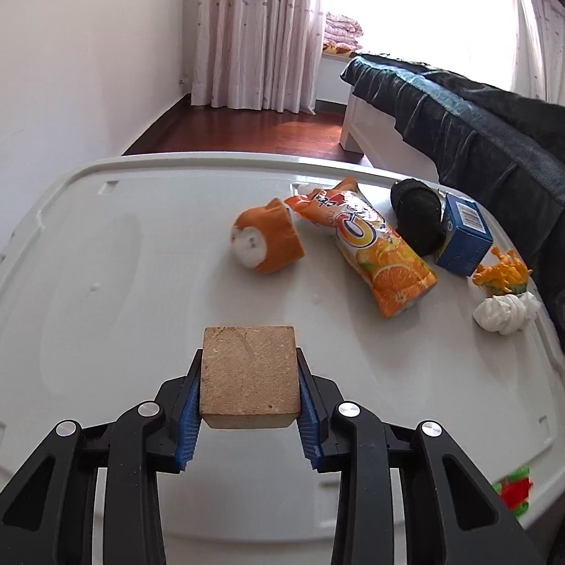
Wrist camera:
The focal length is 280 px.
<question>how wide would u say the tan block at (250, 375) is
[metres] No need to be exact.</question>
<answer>Probably around 0.03 metres.</answer>
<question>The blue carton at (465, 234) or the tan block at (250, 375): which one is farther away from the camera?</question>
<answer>It would be the blue carton.</answer>
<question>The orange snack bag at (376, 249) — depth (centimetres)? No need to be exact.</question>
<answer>I'd estimate 19 centimetres.</answer>
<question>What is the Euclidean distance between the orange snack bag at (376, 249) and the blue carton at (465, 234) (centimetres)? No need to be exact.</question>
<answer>My estimate is 10 centimetres.</answer>
